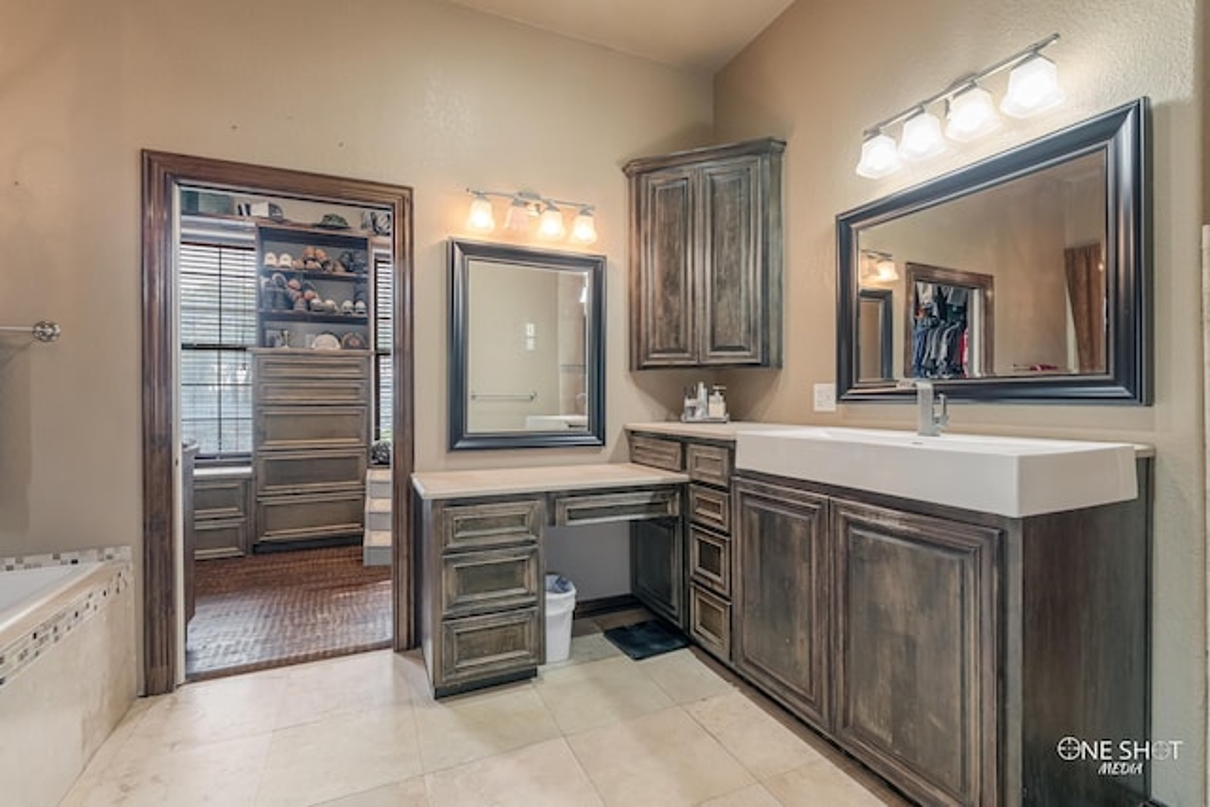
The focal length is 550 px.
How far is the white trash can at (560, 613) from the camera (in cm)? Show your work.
Opposite edges: (560, 574), (559, 662)
True size ~ 39.4 cm
Apparent size = sqrt((560 - 559)**2 + (662 - 574)**2) = 88 px
Distance from the camera = focal length * true size / apparent size = 550 * 39.4 / 88 = 246.2 cm
